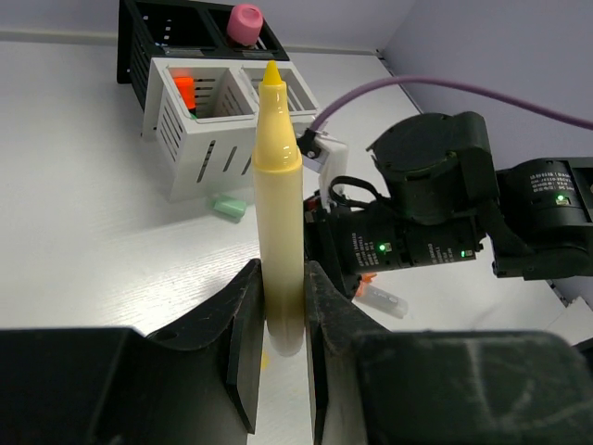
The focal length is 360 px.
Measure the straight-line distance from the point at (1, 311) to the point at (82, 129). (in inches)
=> 9.3 inches
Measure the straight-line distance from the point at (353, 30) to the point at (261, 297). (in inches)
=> 34.6 inches
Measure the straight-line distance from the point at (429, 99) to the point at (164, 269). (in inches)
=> 29.6 inches
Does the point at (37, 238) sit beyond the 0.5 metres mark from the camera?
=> no
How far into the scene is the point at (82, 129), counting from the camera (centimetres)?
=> 45.3 centimetres
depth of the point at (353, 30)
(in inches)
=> 32.6 inches
